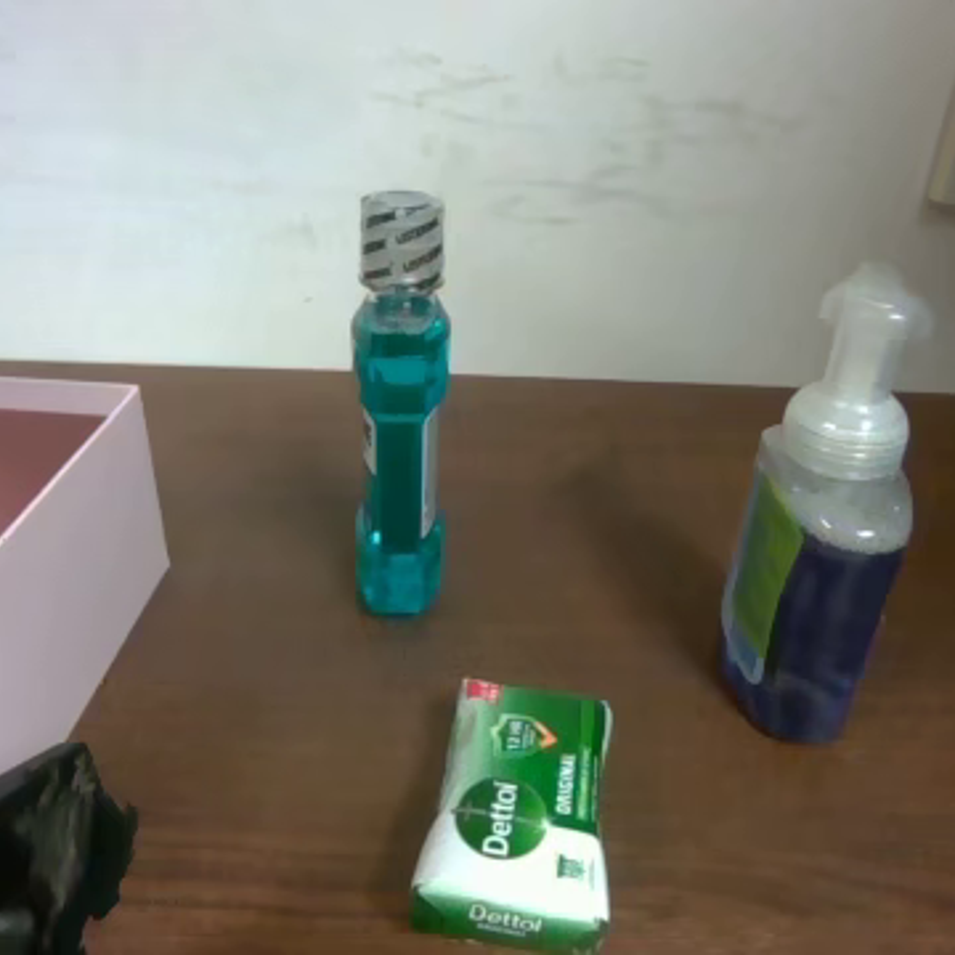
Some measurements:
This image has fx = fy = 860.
Relative to the gripper in the camera image, which side does the bottle at (828, 521) occupy, left or right?

right

After a horizontal flip of the image, would the green soap pack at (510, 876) sit on the left side of the bottle at (828, 521)?

no

Sorting the bottle at (828, 521) and the green soap pack by pixel row counted from the top, smallest first, which ends up first in the list: the green soap pack or the bottle at (828, 521)?

the bottle

